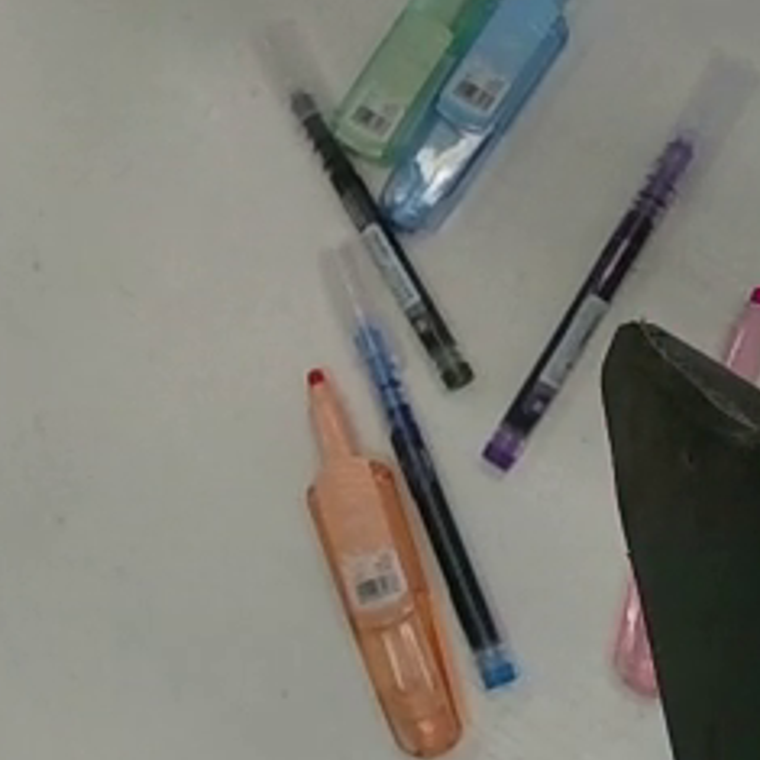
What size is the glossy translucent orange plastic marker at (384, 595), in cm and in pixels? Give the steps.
Actual size ≈ 11.5 cm
Edges: (316, 374), (434, 754)
Size in pixels = sqrt((434 - 316)^2 + (754 - 374)^2) = 398 px
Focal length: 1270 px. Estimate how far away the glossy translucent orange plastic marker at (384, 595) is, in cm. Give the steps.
Distance = focal length * actual size / size in pixels = 1270 * 11.5 / 398 = 36.7 cm
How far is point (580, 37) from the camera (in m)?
0.40
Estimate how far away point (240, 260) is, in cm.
42.5
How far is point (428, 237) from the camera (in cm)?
40.5
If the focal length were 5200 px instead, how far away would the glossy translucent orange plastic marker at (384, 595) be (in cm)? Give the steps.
Distance = focal length * actual size / size in pixels = 5200 * 11.5 / 398 = 150.3 cm
